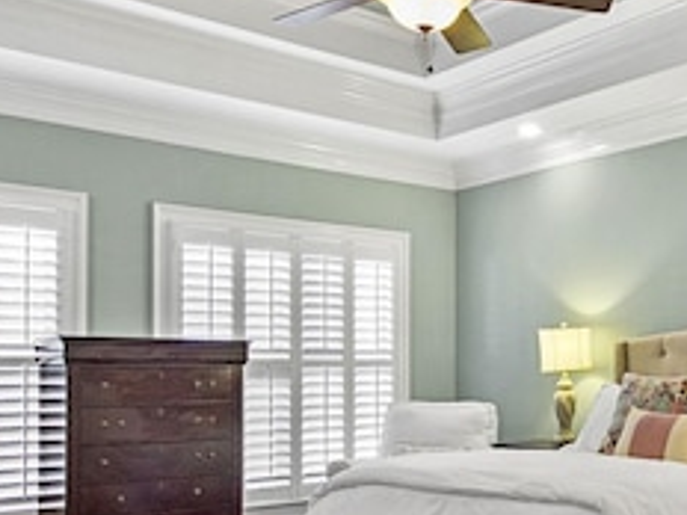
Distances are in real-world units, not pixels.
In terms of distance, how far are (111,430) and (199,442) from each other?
475 mm

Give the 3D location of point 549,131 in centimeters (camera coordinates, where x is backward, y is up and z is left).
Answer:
(-598, 78, -129)

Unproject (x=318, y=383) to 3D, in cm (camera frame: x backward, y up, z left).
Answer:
(-632, -83, 14)

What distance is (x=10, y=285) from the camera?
549 centimetres

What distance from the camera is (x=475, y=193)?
6.96 metres

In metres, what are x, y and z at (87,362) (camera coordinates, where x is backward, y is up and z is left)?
(-5.13, -0.55, 1.24)

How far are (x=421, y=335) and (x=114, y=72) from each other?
272cm

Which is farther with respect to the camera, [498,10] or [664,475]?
[498,10]

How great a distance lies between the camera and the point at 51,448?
5357mm

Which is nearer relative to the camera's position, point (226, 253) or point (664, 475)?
point (664, 475)

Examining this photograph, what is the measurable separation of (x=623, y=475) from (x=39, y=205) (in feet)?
12.1

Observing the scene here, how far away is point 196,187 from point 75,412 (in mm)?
1618

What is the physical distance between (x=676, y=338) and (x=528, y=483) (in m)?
2.40

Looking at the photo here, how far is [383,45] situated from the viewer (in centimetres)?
575

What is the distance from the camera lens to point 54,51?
16.9 feet

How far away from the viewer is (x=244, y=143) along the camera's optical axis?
20.5 feet

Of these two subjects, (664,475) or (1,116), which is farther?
(1,116)

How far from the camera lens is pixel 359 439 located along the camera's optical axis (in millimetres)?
6473

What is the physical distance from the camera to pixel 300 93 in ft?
19.1

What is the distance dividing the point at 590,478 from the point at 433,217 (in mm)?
4163

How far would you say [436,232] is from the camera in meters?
7.05
